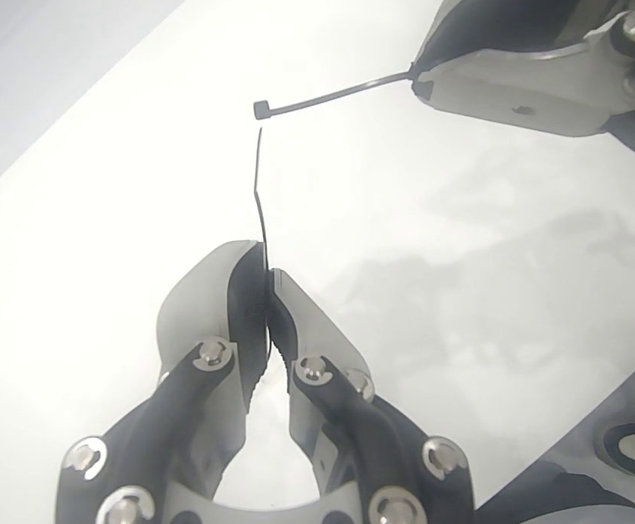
distance camera to the spot at 413,144 = 0.358m
the spot at 413,144 to the spot at 197,138 straight line = 0.225m
farther from camera (the spot at 524,232 vs the spot at 197,138) = The spot at 197,138
foreground pick, the spot at 18,11 vs the spot at 450,130 = The spot at 450,130
